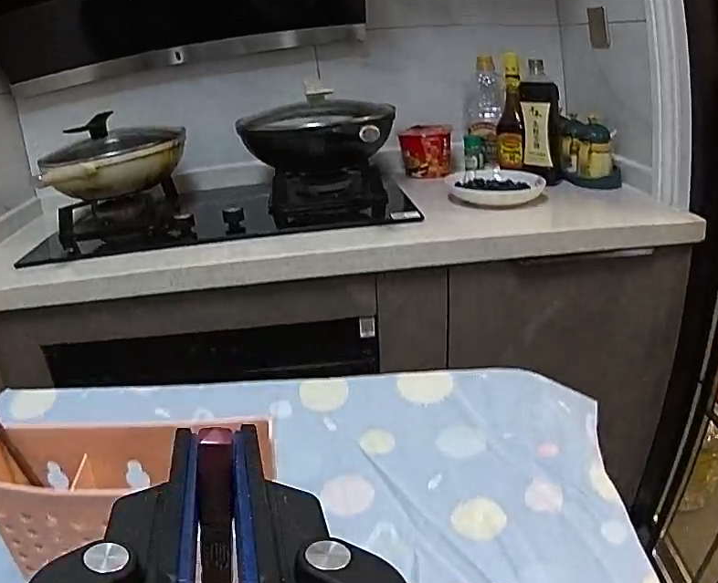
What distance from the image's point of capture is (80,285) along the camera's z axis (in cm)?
83.5

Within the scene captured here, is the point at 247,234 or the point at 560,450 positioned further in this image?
the point at 247,234

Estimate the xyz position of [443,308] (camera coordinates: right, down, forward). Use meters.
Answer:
(0.141, 0.028, 0.935)

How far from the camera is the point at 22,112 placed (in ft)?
4.054

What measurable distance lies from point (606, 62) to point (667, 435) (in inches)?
32.60

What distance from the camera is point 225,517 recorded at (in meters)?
0.108

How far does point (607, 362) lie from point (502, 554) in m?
0.731

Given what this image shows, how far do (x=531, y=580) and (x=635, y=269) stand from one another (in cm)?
73.4

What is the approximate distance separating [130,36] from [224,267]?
0.699 m

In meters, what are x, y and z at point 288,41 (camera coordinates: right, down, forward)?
(-0.141, -0.583, 1.227)

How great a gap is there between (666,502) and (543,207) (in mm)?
758

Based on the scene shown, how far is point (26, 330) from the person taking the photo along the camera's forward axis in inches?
33.88

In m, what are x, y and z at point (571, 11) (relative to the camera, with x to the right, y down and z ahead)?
(0.572, -0.685, 1.233)

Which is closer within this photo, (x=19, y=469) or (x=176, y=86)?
(x=19, y=469)

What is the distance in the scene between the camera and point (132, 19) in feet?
3.643

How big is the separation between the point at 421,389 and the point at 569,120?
87.1 centimetres

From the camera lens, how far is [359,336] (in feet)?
3.086

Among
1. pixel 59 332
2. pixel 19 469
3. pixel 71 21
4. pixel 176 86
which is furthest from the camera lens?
pixel 176 86

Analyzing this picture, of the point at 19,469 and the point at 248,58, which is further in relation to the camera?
the point at 248,58

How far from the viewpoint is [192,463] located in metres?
0.101

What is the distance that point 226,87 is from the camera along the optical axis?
1293 mm

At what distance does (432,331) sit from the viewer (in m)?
0.950

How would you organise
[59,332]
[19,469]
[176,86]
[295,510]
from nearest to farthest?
[295,510] < [19,469] < [59,332] < [176,86]
